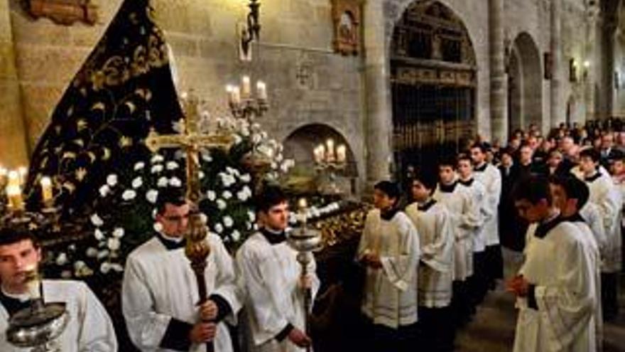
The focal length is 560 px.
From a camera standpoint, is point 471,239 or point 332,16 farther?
point 332,16

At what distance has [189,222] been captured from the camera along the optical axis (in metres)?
2.51

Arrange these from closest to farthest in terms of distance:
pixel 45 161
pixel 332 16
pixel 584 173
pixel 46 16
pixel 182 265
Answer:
pixel 182 265 < pixel 45 161 < pixel 46 16 < pixel 584 173 < pixel 332 16

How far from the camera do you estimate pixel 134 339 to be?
3158mm

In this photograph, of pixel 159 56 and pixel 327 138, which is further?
pixel 327 138

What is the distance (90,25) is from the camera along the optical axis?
525cm

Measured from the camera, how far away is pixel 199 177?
12.6ft

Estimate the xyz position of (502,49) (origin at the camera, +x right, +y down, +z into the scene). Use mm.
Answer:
(4661, -3101, 13664)

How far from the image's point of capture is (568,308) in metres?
3.63

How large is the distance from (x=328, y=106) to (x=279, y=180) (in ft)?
8.43

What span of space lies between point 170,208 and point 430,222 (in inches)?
121

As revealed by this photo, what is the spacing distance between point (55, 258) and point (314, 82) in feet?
16.6

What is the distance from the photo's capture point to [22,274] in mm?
2455

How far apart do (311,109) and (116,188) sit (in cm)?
439

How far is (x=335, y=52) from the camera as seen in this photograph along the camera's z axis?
8391 mm

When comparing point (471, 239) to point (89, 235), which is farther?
point (471, 239)

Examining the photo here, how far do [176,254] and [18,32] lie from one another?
279cm

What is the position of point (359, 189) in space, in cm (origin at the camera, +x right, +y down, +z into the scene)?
(74, 21, 884)

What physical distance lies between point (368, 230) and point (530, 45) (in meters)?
13.4

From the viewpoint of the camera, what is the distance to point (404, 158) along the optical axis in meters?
10.3

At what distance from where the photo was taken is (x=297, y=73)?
304 inches

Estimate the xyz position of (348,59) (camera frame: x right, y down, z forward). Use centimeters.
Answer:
(56, -182, 868)

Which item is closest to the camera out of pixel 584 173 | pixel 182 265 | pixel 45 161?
pixel 182 265
